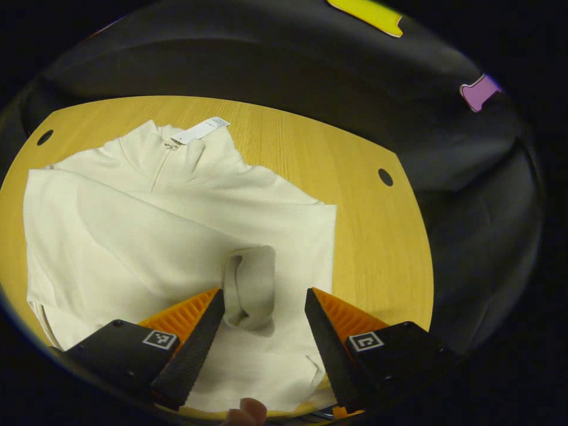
How much further away from here is the surface at 152,264 than the surface at 329,323? Roughly is fine. Reply in plain English.
7 centimeters, approximately.
When you look at this picture and think about how far things are from the camera, which would you say is nearer, the surface at 161,320 or the surface at 312,282? Reply in plain English.
It looks like the surface at 161,320 is nearer.
What's the depth of the surface at 339,342 in this frame? Roughly is fine. Reply in plain English.
7 centimeters, roughly.
How far back from the lens is the surface at 214,78? Roughly is fine. Reply in plain English.
Looks like 25 centimeters.
please estimate depth for the surface at 328,216
Roughly is fine. Reply in plain English.
I'd estimate 28 centimeters.
